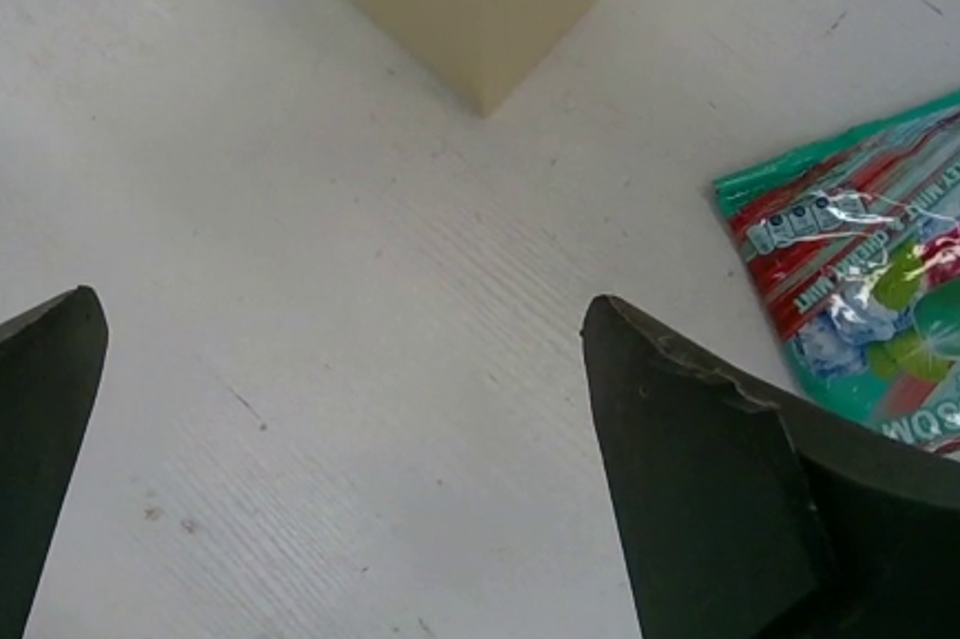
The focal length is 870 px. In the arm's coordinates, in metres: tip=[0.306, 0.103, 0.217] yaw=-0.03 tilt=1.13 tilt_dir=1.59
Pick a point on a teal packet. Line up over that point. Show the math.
Teal packet: at (932, 284)
Where the gripper would land: (408, 379)
Error right in the picture ≈ 0.188 m
Error up in the picture ≈ 0.033 m
Picture right, in the arm's axes = (cos(yaw), sin(yaw)) = (cos(-0.03), sin(-0.03)) = (1.000, -0.030)
Picture up, in the arm's axes = (-sin(yaw), cos(yaw)) = (0.030, 1.000)
Move = error right × picture right + error up × picture up = 0.188 × (1.000, -0.030) + 0.033 × (0.030, 1.000) = (0.189, 0.027) m
New position = tip + move = (0.306, 0.103) + (0.189, 0.027) = (0.495, 0.130) m
Length of the move = √(0.189² + 0.027²) = 0.191 m
Lined up before moving (within 0.02 m)? 0.191 ≥ 0.02, so no
